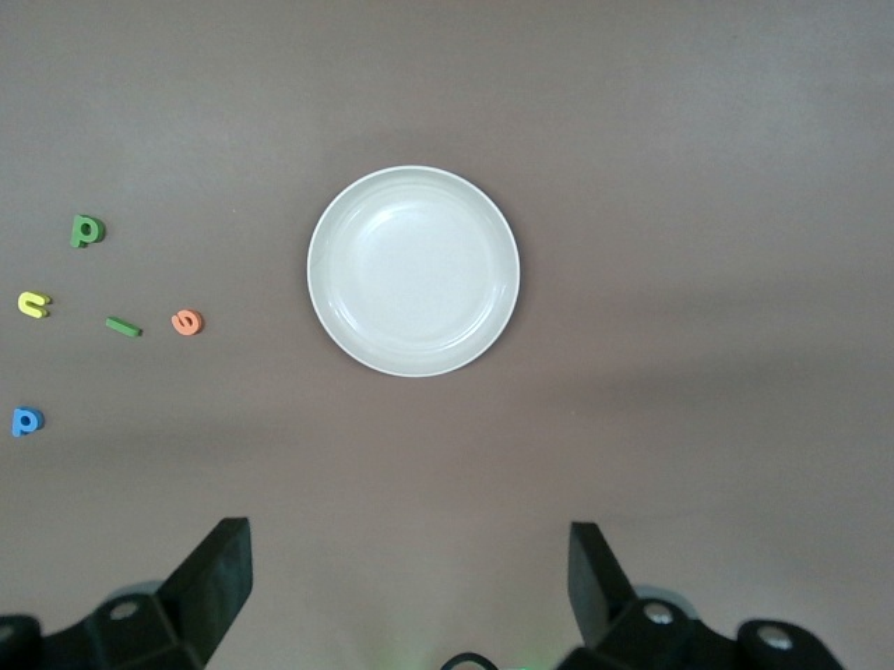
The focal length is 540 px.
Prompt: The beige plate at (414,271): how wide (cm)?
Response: About 19.8 centimeters

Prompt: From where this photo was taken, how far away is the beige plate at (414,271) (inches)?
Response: About 20.5 inches

